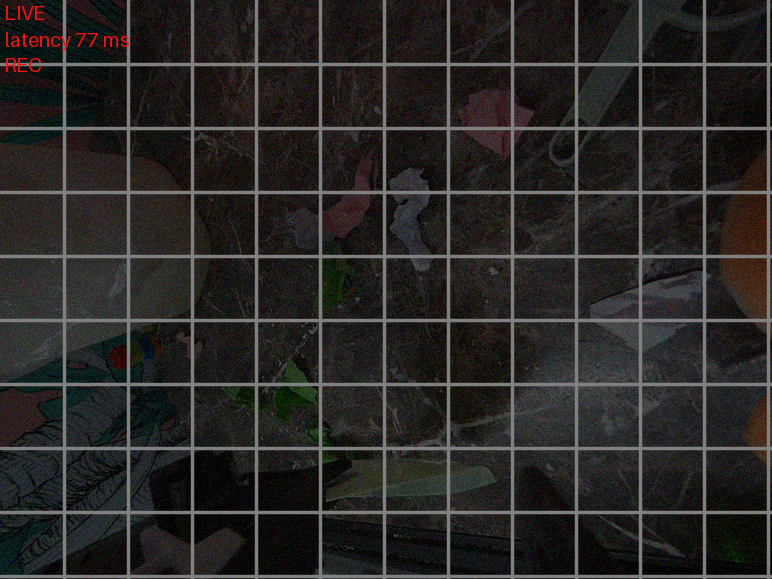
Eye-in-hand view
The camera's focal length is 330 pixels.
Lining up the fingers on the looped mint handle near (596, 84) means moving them 10.6 centimetres right and 10.7 centimetres up.
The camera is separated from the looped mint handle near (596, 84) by 18.8 centimetres.
